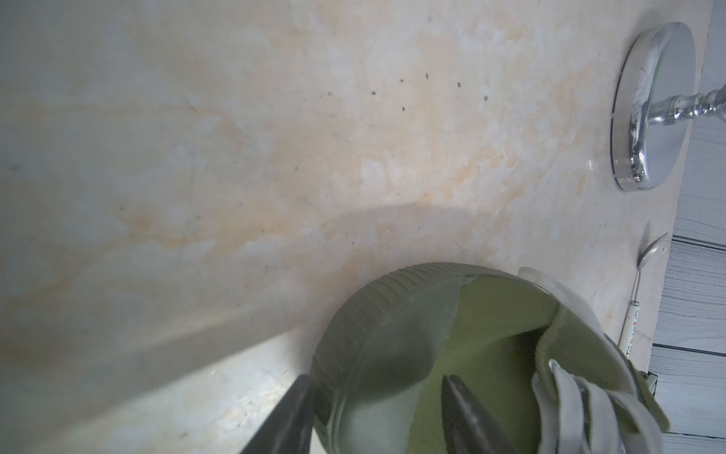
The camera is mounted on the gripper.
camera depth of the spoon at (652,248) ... 344 millimetres
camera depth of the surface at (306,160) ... 101 millimetres
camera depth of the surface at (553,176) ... 200 millimetres
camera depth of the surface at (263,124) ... 91 millimetres
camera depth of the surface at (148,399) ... 86 millimetres
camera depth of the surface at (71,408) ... 76 millimetres
